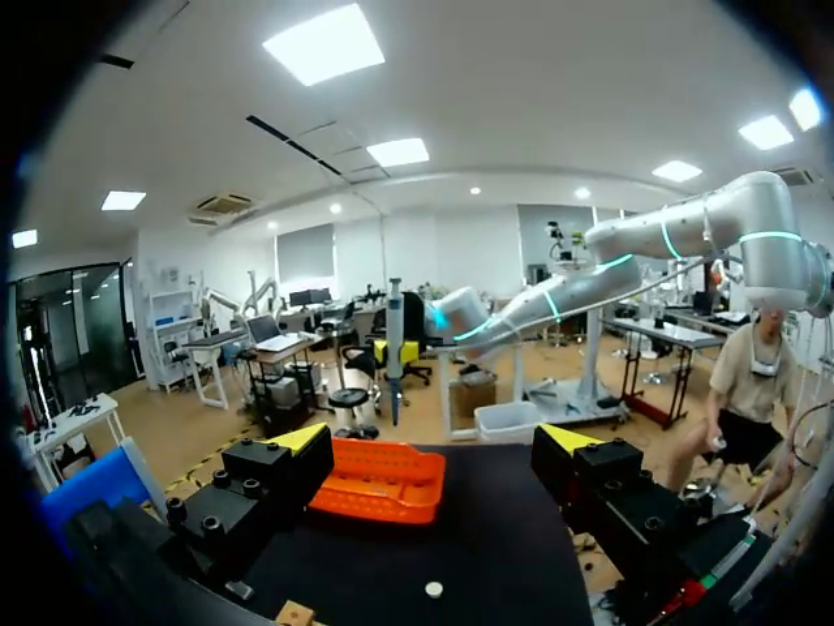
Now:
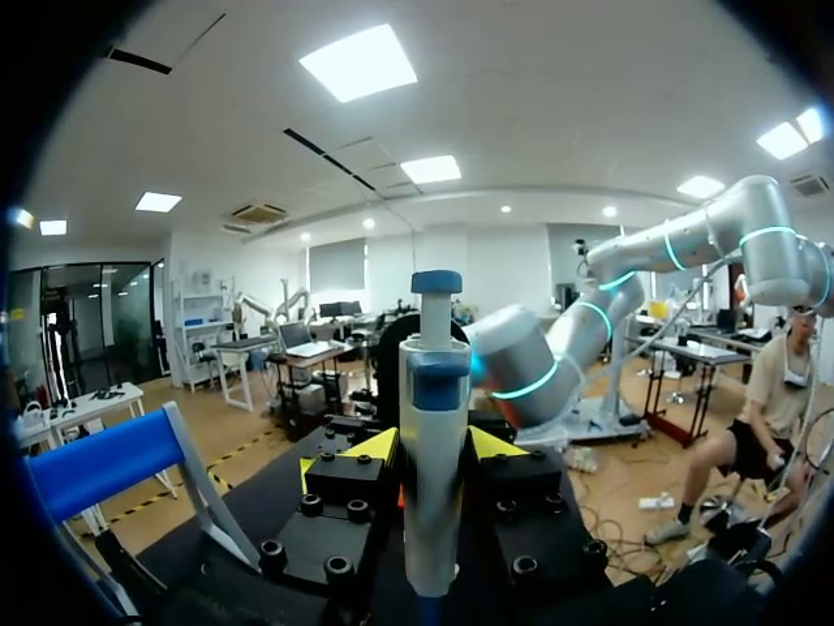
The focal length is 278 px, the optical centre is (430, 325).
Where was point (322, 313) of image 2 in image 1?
[292, 302]
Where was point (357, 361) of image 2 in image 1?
[329, 350]
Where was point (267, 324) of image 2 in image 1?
[236, 318]
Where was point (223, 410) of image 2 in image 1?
[199, 410]
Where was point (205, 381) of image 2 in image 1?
[179, 381]
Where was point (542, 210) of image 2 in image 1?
[513, 192]
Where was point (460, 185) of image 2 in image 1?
[428, 167]
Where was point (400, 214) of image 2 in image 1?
[367, 198]
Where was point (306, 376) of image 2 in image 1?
[279, 369]
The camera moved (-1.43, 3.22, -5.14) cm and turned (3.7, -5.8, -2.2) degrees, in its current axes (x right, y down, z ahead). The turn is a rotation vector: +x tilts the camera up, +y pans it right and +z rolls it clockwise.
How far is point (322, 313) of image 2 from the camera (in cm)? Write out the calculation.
Match in image 1: (292, 302)
Lens distortion: too large to triangulate
Estimated depth ≈ 583.0 cm
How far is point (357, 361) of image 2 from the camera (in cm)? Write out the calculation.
Match in image 1: (329, 350)
Lens distortion: small
Without the rotation = (329, 350) rotated by (-3.7, 5.8, 2.2) degrees = (358, 364)
Parallax in y = 364 − 361 = 3 px, too small to triangulate
Estimated depth ≈ 478.3 cm
